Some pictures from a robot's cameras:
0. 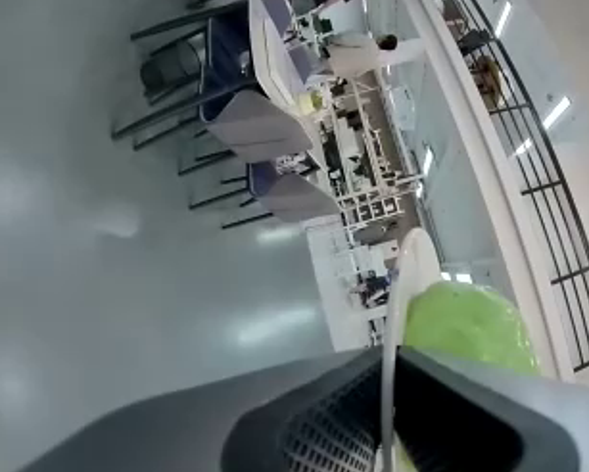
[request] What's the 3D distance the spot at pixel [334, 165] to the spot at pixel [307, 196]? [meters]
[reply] 4.40
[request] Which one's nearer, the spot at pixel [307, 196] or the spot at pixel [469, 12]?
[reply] spot at pixel [307, 196]
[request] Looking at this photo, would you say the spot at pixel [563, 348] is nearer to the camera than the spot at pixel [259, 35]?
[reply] Nope.
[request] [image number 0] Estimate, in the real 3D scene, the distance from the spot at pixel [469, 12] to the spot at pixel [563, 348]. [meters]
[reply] 5.49
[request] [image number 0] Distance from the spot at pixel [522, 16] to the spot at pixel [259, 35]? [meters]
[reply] 6.52
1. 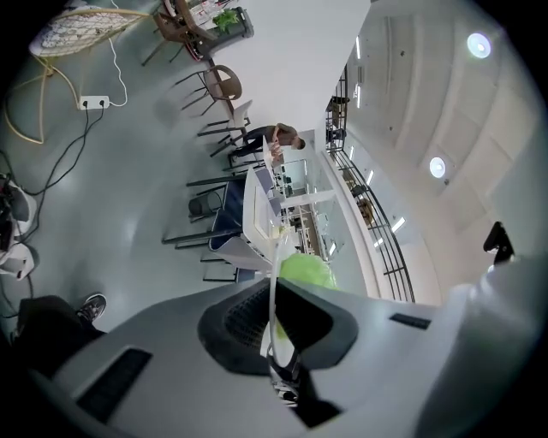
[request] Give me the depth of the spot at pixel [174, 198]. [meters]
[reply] 1.02
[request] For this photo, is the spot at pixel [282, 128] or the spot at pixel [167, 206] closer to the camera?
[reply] spot at pixel [167, 206]
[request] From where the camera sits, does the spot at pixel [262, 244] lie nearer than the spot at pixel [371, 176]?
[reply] Yep.
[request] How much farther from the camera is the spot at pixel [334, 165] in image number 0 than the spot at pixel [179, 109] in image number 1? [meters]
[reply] 4.59
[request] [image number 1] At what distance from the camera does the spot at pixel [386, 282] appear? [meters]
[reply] 2.17
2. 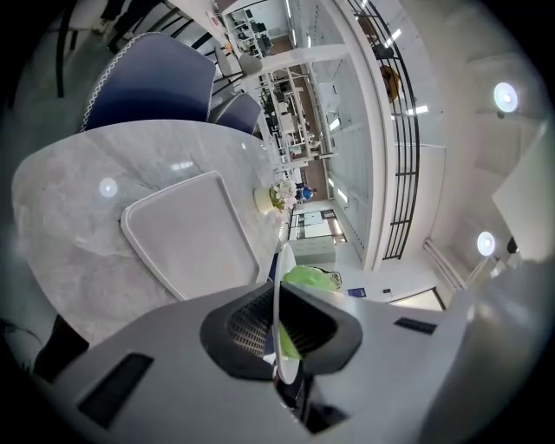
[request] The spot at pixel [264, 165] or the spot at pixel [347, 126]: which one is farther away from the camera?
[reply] spot at pixel [347, 126]
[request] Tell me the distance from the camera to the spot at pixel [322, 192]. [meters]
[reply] 5.77
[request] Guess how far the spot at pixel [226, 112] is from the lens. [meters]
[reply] 0.45
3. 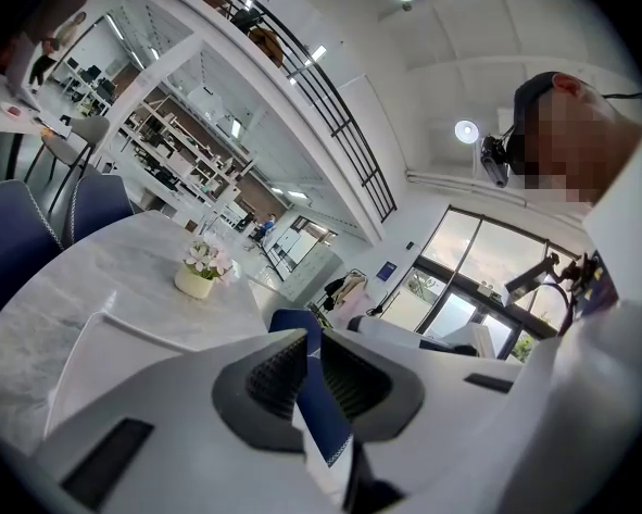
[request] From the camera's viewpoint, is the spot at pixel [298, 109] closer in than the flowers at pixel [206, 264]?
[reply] Nope.
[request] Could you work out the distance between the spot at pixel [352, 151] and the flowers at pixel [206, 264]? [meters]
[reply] 3.50
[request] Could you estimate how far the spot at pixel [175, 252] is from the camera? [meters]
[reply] 0.53
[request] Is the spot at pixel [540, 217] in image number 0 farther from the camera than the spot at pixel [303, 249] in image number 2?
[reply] Nope.
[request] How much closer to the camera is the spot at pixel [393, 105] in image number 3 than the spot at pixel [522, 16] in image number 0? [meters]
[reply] 0.91
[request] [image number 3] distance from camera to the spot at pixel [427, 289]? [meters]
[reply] 3.08
